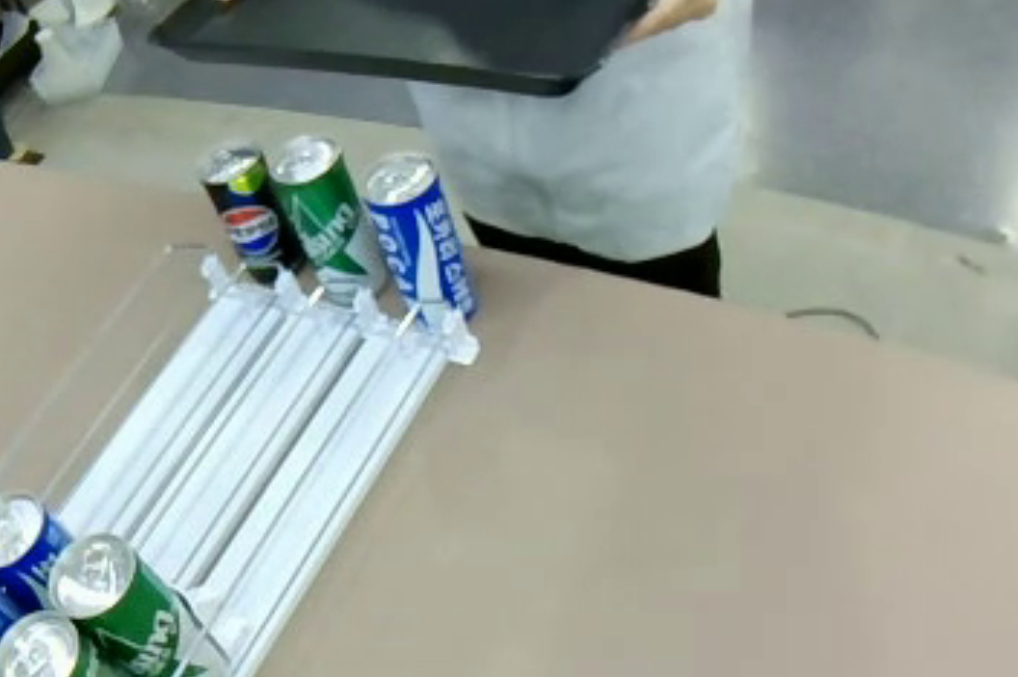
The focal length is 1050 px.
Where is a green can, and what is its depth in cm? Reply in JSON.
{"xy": [102, 585], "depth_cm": 53.6}
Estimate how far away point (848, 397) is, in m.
0.63
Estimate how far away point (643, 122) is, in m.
0.90
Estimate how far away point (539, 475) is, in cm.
66.9
